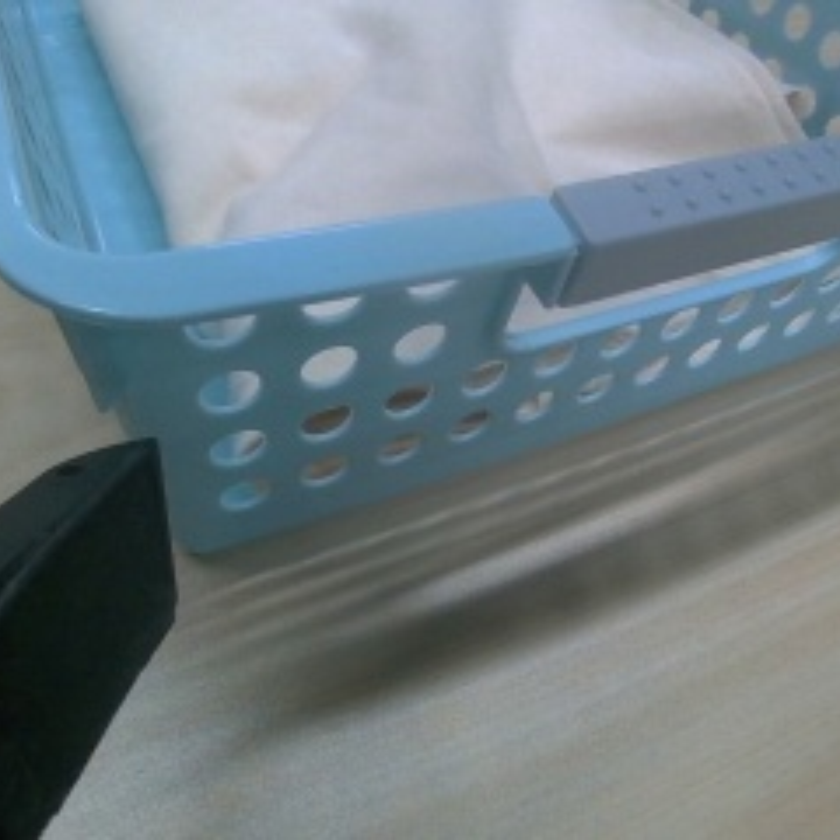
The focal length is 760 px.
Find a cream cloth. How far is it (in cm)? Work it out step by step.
Pixel: (327, 113)
Edges: (131, 122), (792, 122)
Size in pixels = 792 - 131 = 661 px
Actual size: about 18.2 cm
Distance = focal length * actual size / size in pixels = 760 * 18.2 / 661 = 20.9 cm
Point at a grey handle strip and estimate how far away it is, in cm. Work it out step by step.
Pixel: (680, 218)
Edges: (756, 151), (776, 251)
Size in pixels = sqrt((776 - 756)^2 + (251 - 151)^2) = 102 px
Actual size: about 1.5 cm
Distance = focal length * actual size / size in pixels = 760 * 1.5 / 102 = 11.2 cm
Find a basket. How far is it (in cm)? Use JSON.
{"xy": [306, 411], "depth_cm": 12.4}
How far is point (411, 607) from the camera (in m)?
0.153
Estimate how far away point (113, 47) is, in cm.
22.3
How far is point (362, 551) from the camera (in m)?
0.160
